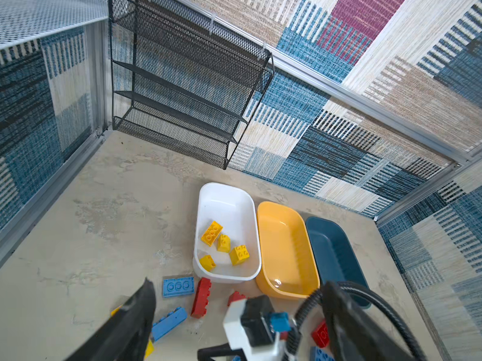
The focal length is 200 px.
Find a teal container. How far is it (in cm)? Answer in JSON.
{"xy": [333, 249], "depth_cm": 68.3}
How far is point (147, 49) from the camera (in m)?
0.544
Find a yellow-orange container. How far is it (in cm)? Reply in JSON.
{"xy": [286, 249], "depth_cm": 60.2}
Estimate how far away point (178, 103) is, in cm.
62.9
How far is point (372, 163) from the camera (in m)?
0.753
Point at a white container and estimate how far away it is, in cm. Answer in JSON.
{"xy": [226, 189], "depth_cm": 60.8}
